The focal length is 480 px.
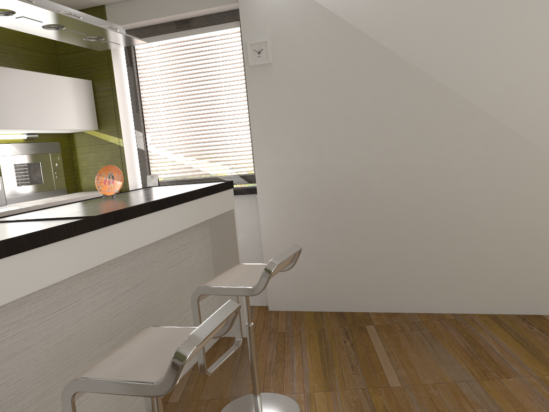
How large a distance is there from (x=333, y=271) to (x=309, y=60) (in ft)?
5.31

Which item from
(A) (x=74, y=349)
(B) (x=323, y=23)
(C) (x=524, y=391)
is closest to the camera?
(A) (x=74, y=349)

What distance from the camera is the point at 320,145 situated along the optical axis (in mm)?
3602

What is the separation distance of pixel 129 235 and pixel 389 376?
1.64 meters

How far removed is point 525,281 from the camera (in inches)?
131

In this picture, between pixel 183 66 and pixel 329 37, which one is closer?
pixel 329 37

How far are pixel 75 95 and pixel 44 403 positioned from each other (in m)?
2.83

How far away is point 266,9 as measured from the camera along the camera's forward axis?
3569 millimetres

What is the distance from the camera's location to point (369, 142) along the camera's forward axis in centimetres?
350

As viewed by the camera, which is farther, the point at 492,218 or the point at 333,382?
the point at 492,218

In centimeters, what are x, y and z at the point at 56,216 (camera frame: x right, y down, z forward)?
(-95, 5, 206)

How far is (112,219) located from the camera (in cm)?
200

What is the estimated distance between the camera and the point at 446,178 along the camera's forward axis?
338cm

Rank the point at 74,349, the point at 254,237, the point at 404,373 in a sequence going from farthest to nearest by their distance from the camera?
the point at 254,237
the point at 404,373
the point at 74,349

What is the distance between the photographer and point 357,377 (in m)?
2.70

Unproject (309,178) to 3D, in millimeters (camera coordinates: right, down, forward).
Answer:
(267, -209, 3668)

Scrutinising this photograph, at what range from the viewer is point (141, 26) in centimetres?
414

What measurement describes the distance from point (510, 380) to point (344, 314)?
1.36 meters

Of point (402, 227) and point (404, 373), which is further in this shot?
point (402, 227)

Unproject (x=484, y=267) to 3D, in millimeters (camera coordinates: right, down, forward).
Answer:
(1498, 442, 3394)

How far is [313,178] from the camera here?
12.0 feet

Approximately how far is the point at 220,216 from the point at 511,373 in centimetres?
201

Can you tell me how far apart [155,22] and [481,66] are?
2636 mm
